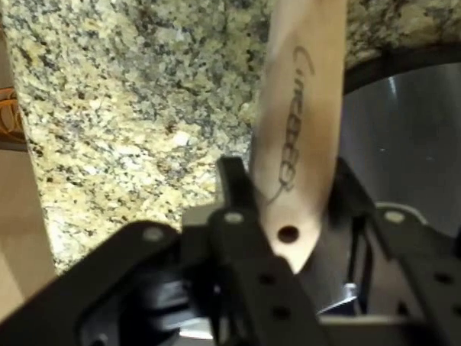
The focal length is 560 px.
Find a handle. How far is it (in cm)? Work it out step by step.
Location: (298, 122)
Opposite edges: (266, 62), (343, 72)
Apparent size = sqrt((343 - 266)^2 + (72 - 62)^2) = 78 px
True size ≈ 2.0 cm
Distance = focal length * true size / apparent size = 560 * 2.0 / 78 = 14.4 cm
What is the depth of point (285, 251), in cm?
15.5
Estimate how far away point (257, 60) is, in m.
0.393
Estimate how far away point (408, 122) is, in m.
0.311
